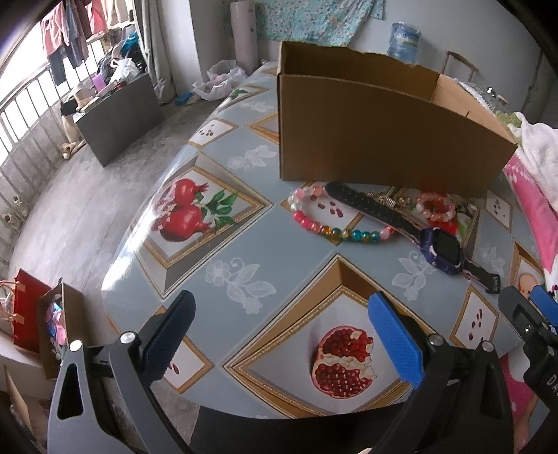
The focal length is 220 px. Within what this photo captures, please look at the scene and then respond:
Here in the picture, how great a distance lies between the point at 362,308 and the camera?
153 mm

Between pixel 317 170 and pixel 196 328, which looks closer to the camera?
pixel 196 328

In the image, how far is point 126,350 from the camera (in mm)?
53

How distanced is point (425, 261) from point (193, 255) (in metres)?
0.217

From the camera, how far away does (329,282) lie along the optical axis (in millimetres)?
166

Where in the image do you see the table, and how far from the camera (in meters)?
(244, 244), 0.184 meters

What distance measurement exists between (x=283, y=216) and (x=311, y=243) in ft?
0.122

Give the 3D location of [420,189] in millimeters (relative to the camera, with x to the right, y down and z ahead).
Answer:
(170, -55, 215)

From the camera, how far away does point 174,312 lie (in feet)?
0.273

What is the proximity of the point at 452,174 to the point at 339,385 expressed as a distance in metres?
0.248

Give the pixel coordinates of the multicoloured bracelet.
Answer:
[335, 231]

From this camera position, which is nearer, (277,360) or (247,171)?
(277,360)

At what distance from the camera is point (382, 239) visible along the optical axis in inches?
7.21

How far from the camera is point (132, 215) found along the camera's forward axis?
2.632ft

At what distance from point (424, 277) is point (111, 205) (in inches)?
47.50

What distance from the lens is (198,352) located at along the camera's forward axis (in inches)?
5.54

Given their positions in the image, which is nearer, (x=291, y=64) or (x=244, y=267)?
(x=244, y=267)

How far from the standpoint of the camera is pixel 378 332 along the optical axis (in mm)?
92

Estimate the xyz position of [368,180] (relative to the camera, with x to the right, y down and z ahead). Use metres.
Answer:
(0.096, -0.059, 0.213)
